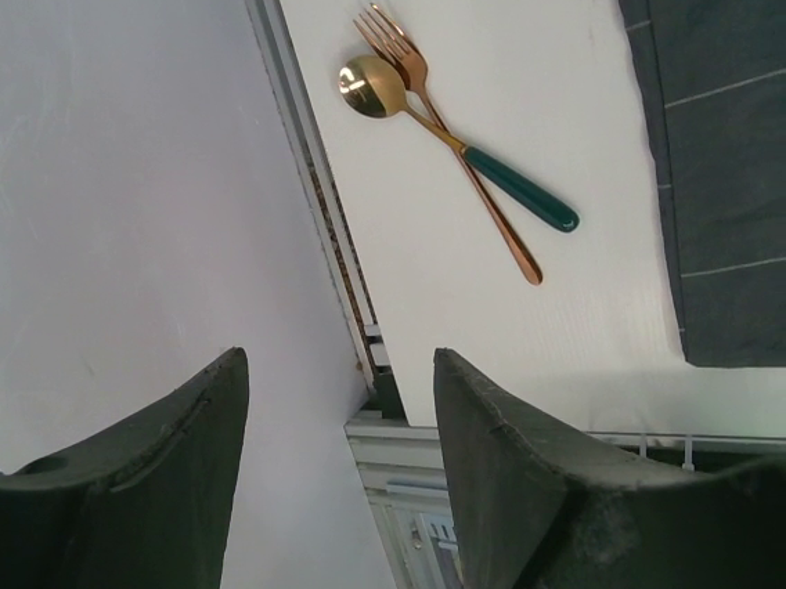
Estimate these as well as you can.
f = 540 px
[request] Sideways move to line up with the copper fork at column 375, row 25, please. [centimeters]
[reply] right 2.3
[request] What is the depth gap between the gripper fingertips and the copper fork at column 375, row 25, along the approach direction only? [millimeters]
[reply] 291
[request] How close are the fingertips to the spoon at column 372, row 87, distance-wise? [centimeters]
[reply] 26.2
